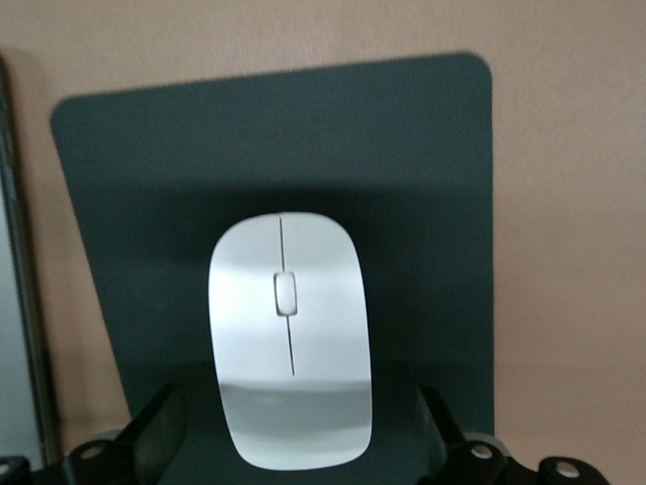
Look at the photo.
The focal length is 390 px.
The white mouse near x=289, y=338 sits 13.8 cm from the camera.
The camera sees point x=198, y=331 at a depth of 16.2 cm.
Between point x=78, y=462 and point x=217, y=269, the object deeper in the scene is point x=217, y=269.
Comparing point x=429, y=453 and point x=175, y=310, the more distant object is point x=175, y=310.
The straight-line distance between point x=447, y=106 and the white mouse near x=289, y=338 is 10.3 cm.
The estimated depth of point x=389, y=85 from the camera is 14.2 cm.
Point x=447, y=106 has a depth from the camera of 14.5 cm.
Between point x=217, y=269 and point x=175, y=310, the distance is 3.9 cm.
